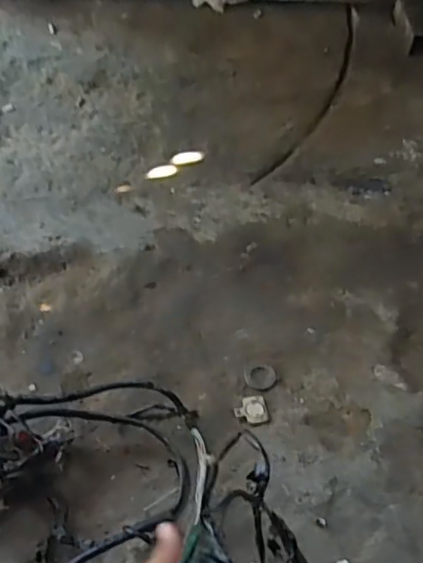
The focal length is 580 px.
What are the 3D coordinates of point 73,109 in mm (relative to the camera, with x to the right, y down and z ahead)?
(-311, -373, 1483)

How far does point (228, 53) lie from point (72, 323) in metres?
0.866

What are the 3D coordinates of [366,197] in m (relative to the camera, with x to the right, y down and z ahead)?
(0.338, -0.170, 1.300)

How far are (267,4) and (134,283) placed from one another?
1000mm

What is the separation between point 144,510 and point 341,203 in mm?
778

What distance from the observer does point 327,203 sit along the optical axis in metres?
1.282

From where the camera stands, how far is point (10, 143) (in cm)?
140.3

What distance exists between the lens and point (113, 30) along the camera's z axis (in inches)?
64.62

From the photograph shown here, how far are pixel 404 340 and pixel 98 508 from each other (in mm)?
615

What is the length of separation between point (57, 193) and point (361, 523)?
0.886 m

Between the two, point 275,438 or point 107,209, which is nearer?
point 275,438

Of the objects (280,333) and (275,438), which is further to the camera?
(280,333)

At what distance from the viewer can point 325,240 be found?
1.223m

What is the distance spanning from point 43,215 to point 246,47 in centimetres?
72.8

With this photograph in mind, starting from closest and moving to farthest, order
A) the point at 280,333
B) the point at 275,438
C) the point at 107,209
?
the point at 275,438, the point at 280,333, the point at 107,209

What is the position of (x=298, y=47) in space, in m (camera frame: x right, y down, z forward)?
(0.231, -0.572, 1.639)

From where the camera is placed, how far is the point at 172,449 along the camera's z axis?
89.9 centimetres

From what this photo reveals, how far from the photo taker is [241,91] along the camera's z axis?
150.6 centimetres

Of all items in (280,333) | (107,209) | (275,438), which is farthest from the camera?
(107,209)

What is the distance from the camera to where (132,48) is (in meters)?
1.607

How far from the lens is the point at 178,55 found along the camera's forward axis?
1.589 meters

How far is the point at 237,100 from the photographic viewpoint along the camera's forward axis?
58.59 inches
